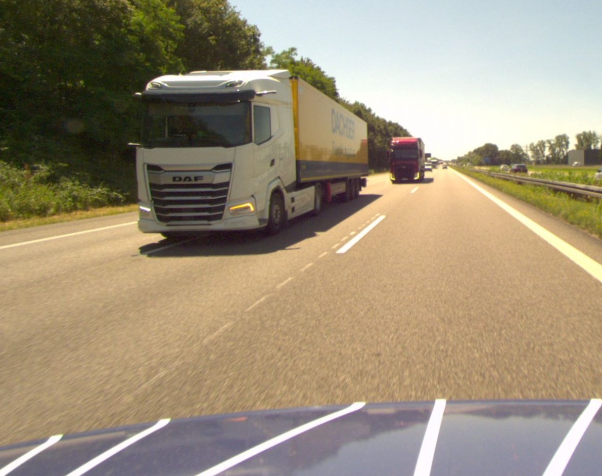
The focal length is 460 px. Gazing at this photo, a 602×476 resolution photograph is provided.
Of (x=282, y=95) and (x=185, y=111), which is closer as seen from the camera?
(x=185, y=111)

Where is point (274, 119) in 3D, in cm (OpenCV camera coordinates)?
(-65, -276, 1112)

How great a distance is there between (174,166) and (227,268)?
292 centimetres

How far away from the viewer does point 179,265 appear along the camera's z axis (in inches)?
364

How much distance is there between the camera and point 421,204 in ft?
60.2

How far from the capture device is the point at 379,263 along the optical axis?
26.3ft

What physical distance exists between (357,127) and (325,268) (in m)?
15.0

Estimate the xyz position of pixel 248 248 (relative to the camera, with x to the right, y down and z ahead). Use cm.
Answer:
(-104, 19, 1049)

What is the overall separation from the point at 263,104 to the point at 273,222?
2662 mm

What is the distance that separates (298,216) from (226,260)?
4042 mm

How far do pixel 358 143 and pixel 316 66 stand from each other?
169 feet

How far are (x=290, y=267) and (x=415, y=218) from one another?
6.52 meters

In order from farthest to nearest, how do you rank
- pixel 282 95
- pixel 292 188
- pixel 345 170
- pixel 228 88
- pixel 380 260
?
pixel 345 170 → pixel 292 188 → pixel 282 95 → pixel 228 88 → pixel 380 260

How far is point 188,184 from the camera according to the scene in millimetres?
10041

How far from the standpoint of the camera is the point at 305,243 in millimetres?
10691

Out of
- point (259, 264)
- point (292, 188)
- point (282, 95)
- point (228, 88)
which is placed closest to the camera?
point (259, 264)

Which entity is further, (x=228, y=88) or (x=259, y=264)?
(x=228, y=88)

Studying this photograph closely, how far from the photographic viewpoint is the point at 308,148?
1350cm

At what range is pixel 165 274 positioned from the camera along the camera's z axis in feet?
28.1

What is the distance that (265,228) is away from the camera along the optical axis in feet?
35.0

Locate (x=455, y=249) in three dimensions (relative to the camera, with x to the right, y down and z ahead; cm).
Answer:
(288, 28, 861)

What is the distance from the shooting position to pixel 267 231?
35.8 feet

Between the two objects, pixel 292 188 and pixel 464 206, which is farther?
pixel 464 206
